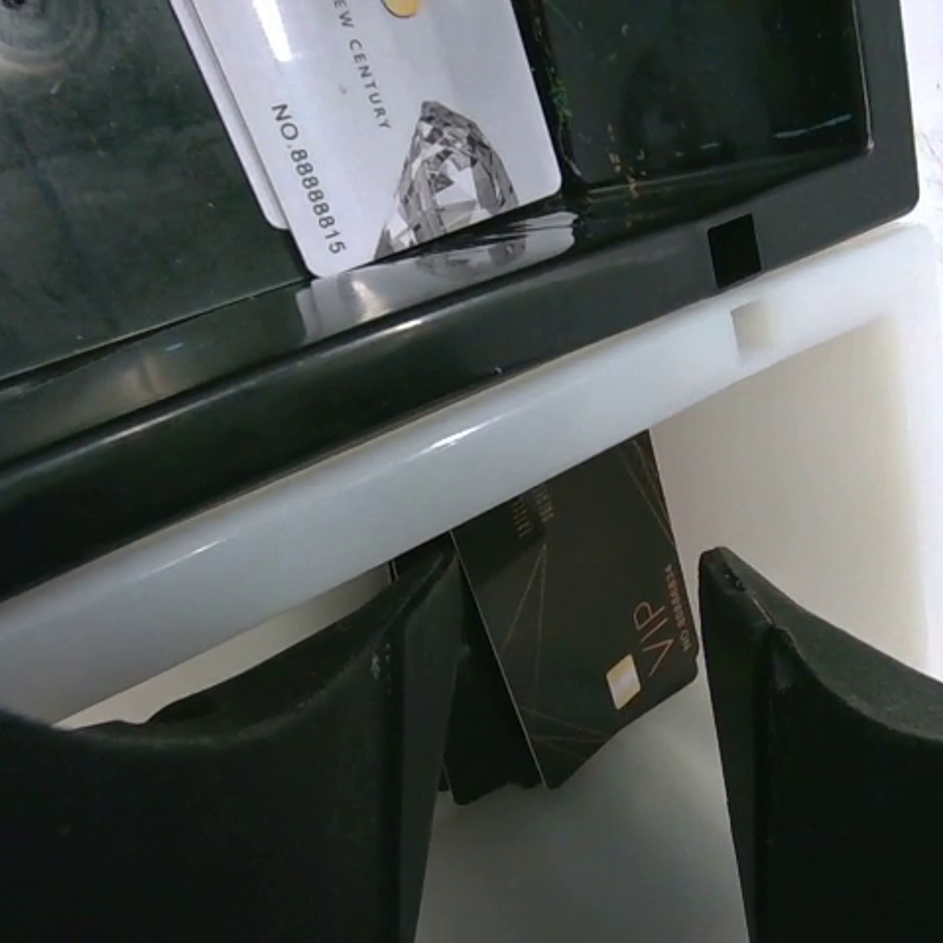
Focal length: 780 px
From fingertips to the dark card @ (575,577), what's the distance? Give it in metres. Number only.
0.018
My fingers vs the thin card @ (390,111): how far apart, left to right? Give it in metres. Number only. Positive means right.
-0.033
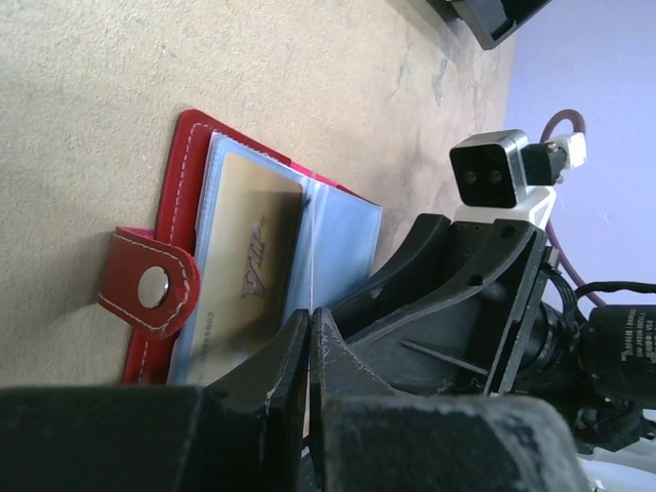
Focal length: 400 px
From fingertips to the beige card @ (258,202), what's the distance? Give it in metres. Number only.
0.049
My fingers vs the red card holder @ (135,251): how far apart, left to right? Give it in metres. Number only. Count right as positive.
-0.043
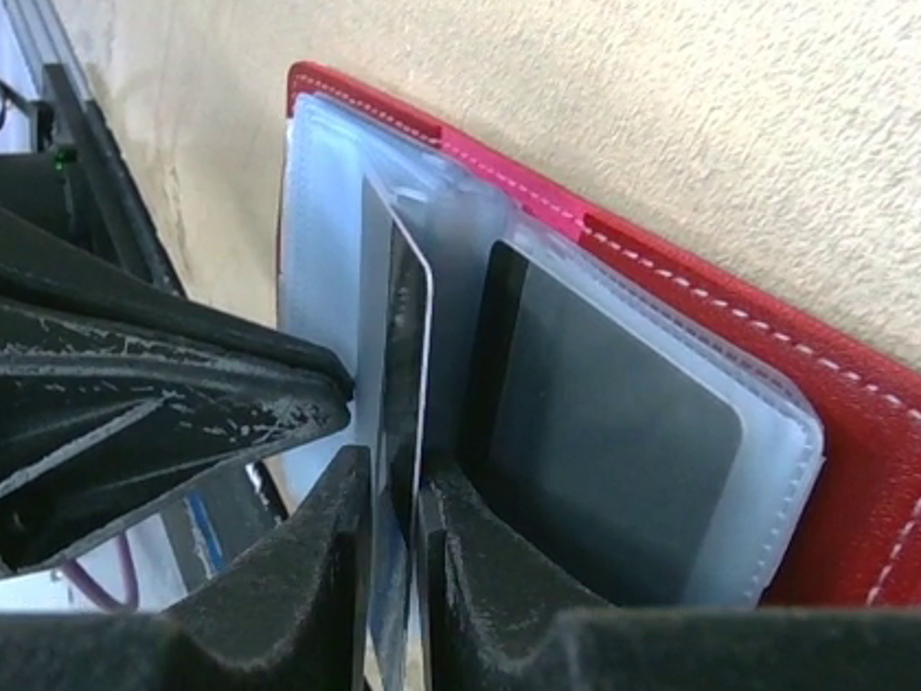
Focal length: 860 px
From fingertips to the red card holder @ (913,461), what's the distance? Give it in metres. Number only.
0.084
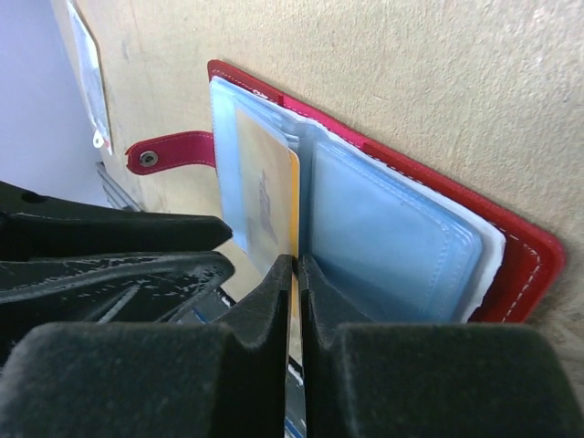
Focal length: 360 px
From fingertips to the red card holder @ (532,265), what's the distance? Give it in metres. Number only.
0.089
